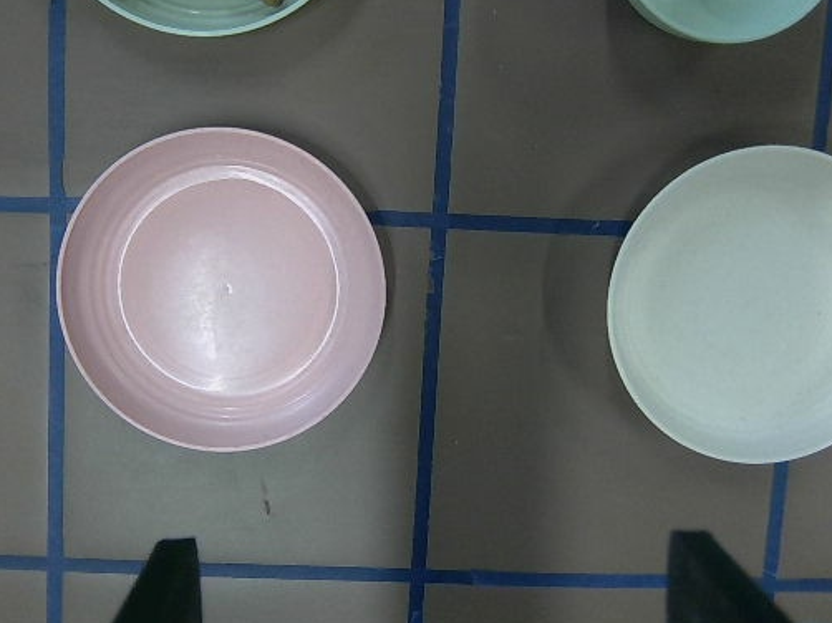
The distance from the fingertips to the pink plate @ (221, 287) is 0.359 meters.
